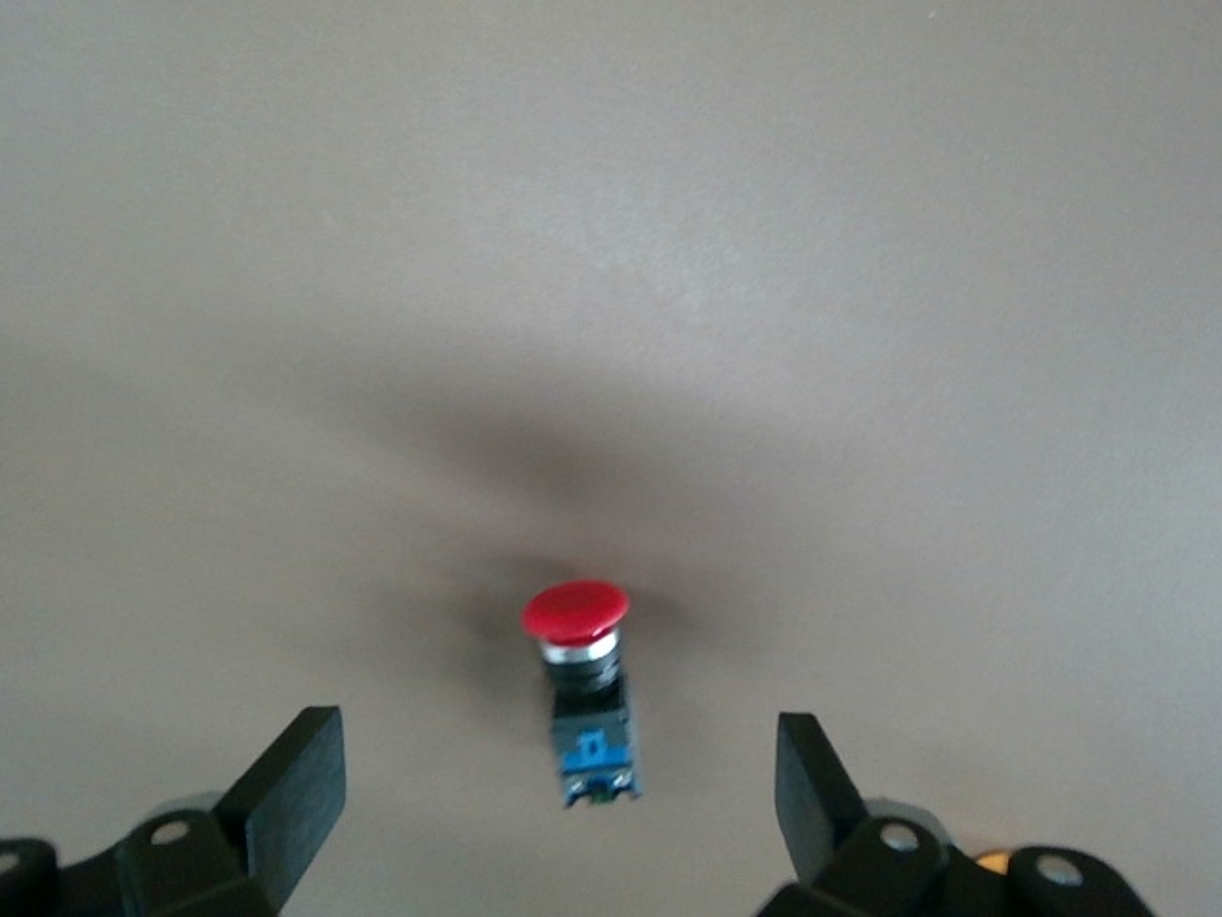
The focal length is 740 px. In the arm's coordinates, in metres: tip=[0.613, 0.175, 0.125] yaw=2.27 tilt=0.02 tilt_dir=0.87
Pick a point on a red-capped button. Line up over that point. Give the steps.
Red-capped button: at (575, 612)
Spot straight below the gripper: (583, 573)
Gap right in the image ~ -0.003 m
Gap up in the image ~ -0.008 m
Image right, in the arm's axes = (cos(yaw), sin(yaw)) = (cos(2.27), sin(2.27)) = (-0.644, 0.765)
Image up, in the arm's axes = (-sin(yaw), cos(yaw)) = (-0.765, -0.644)
Move = gap right * image right + gap up * image up = -0.003 * (-0.644, 0.765) + (-0.008) * (-0.765, -0.644) = (0.008, 0.003) m
New position = tip + move = (0.613, 0.175) + (0.008, 0.003) = (0.621, 0.178) m
Distance to move = sqrt(0.008**2 + 0.003**2) = 0.009 m
Lined up before moving (within 0.02 m)? 0.009 < 0.02, so yes
